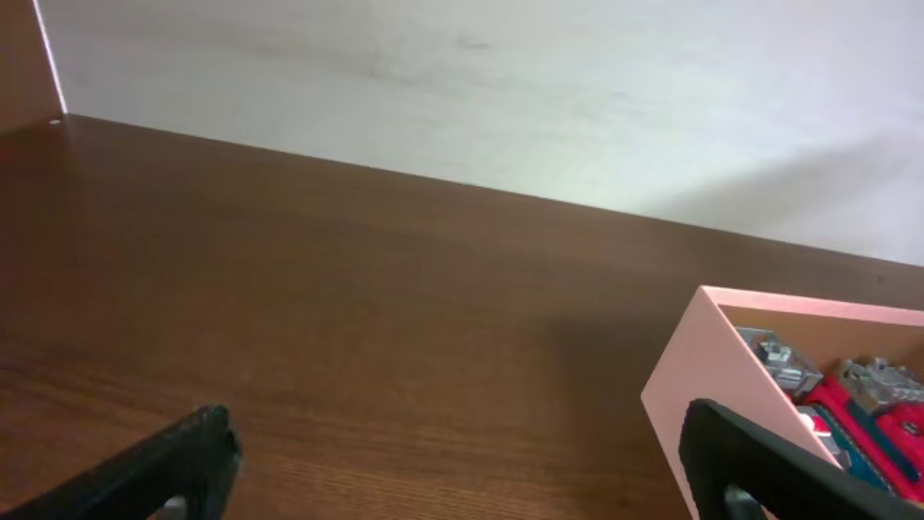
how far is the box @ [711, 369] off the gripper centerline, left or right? right 14.4 centimetres
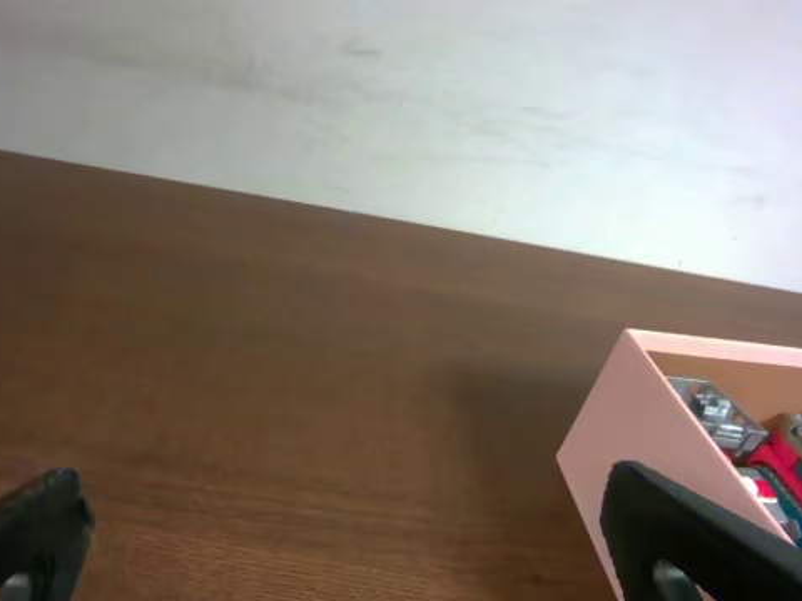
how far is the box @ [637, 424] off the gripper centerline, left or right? right 14.4 centimetres
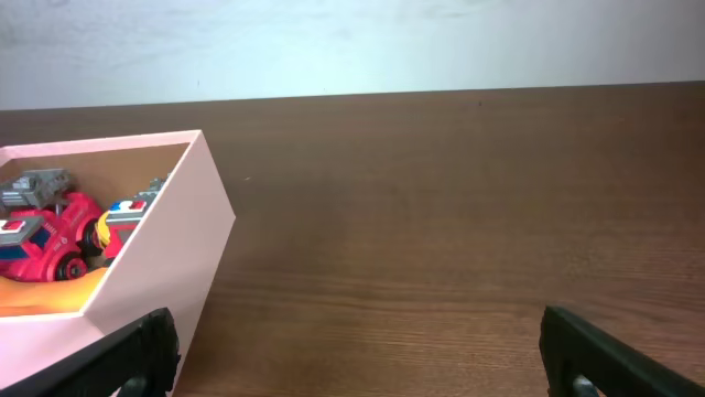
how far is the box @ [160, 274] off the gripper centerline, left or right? left 12.5 centimetres
